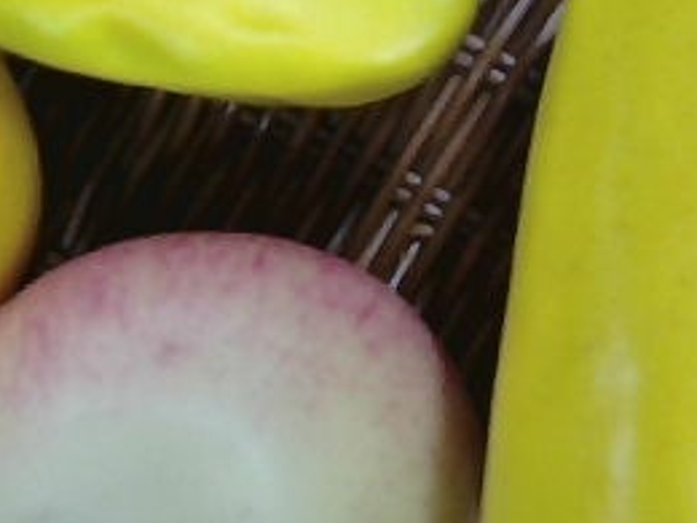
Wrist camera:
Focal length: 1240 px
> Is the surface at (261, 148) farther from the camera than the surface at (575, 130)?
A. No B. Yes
B
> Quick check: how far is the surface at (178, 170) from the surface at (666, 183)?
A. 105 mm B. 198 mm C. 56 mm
A
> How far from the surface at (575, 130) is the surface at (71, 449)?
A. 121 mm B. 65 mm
B
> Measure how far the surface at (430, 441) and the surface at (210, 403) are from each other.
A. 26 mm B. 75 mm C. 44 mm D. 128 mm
A
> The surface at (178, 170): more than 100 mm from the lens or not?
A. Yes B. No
A
